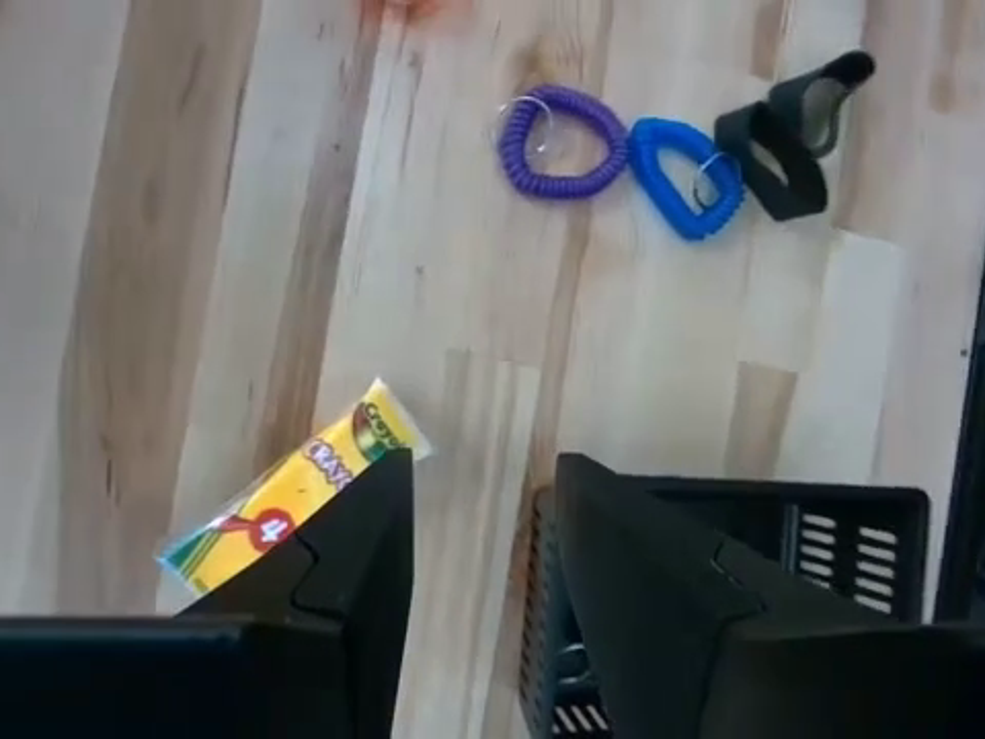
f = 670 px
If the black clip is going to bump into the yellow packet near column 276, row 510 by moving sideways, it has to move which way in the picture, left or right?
left
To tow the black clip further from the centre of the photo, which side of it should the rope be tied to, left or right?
right
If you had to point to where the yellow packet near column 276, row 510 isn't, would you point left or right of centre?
right
